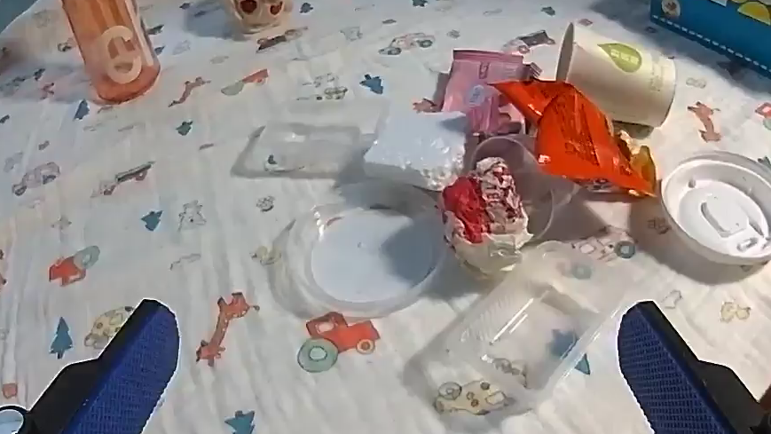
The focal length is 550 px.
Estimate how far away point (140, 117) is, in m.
0.470
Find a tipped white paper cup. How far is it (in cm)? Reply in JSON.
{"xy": [622, 80], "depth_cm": 35.6}
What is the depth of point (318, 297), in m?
0.305
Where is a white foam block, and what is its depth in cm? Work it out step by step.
Location: (418, 146)
Endpoints: (368, 147), (465, 153)
Apparent span = √((465 - 368)² + (153 - 147)²) = 97 px
Physical span ≈ 6.5 cm
Depth = focal length · physical span / apparent span = 550 · 6.5 / 97 = 36.9 cm
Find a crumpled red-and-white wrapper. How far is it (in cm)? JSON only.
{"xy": [484, 211], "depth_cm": 28.3}
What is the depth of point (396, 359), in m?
0.270
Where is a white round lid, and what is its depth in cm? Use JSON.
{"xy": [728, 207], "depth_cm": 30.7}
